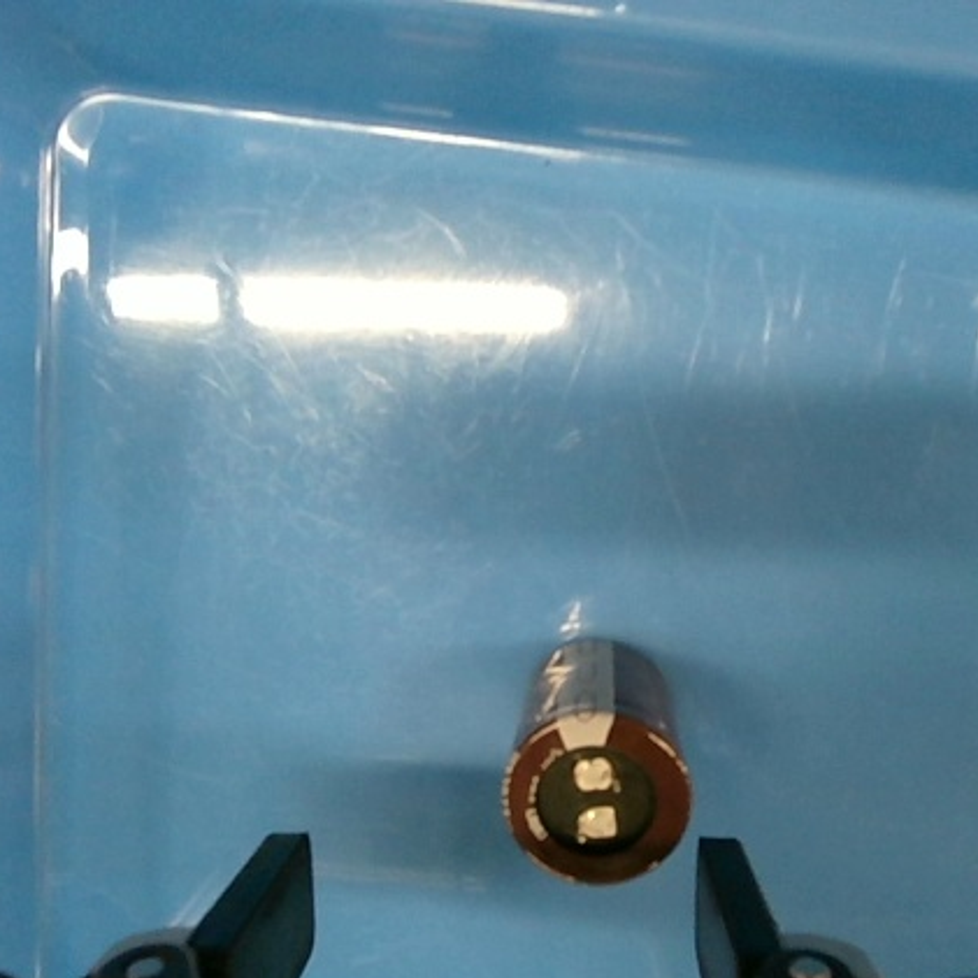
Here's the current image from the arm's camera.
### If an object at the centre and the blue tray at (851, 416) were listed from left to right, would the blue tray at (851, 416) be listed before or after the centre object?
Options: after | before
after

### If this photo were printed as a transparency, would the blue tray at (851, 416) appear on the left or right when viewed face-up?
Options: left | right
right

